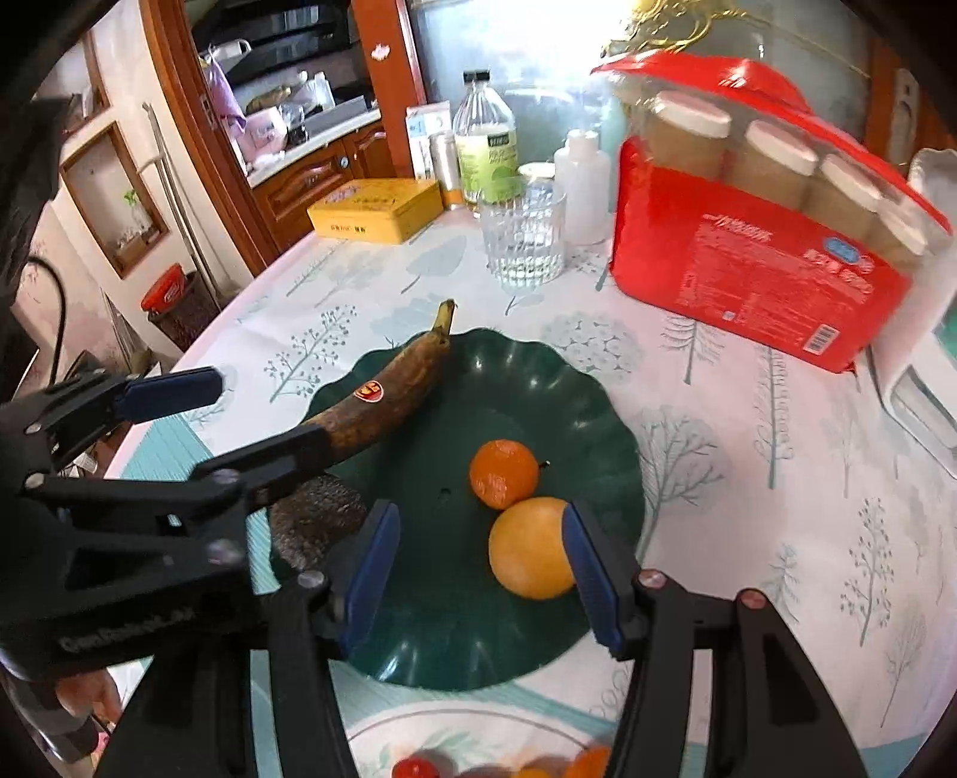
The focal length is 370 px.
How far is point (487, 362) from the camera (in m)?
0.263
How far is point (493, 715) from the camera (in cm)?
15.3
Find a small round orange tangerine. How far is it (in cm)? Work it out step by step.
Position in the image: (503, 471)
Edges: (472, 487), (533, 456)
Size in the image = √((533 - 472)² + (487 - 456)²) = 68 px
Actual size ≈ 3.8 cm
Depth = focal length × actual size / size in the image = 370 × 3.8 / 68 = 20.7 cm
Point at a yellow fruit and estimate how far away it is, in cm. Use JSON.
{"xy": [526, 552], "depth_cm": 16.1}
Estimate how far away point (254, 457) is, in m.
0.089
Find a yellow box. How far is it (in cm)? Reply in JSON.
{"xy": [366, 209], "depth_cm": 38.9}
